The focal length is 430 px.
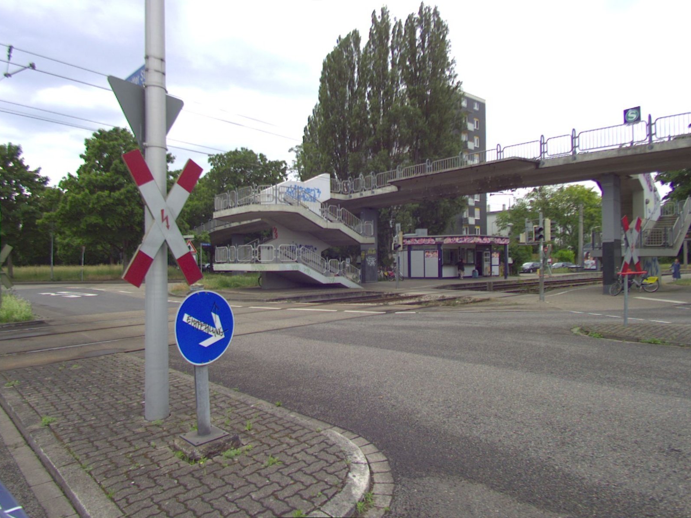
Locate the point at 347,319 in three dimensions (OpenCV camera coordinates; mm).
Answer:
(27, 1391, 10216)

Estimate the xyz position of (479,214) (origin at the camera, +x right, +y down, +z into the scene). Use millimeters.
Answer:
(22107, -7108, 72925)

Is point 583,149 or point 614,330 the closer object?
point 614,330

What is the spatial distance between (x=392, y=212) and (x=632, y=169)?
3855 cm

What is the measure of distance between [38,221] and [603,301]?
42711 millimetres

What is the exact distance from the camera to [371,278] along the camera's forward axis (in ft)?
97.1

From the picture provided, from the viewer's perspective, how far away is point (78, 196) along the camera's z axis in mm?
32922

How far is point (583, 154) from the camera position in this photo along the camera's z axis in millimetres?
18731

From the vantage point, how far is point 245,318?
1069 cm

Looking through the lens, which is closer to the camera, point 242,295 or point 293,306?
point 293,306

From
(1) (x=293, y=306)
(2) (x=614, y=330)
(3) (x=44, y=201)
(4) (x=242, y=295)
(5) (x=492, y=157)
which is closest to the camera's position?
(2) (x=614, y=330)

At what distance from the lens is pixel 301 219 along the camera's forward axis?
23022 mm

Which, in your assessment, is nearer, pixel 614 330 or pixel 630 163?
pixel 614 330

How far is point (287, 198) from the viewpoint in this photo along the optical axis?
2465 centimetres

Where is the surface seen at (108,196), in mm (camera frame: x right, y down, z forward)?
(-18918, -4857, 33284)

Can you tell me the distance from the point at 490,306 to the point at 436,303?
1864mm

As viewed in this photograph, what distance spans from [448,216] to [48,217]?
147 feet

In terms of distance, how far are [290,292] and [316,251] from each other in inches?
305

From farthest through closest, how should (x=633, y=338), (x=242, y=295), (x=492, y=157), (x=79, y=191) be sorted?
1. (x=79, y=191)
2. (x=492, y=157)
3. (x=242, y=295)
4. (x=633, y=338)

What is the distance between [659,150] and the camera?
17.7 m

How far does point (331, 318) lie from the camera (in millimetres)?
10234

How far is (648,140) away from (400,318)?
45.1 ft

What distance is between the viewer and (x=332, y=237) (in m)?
25.8
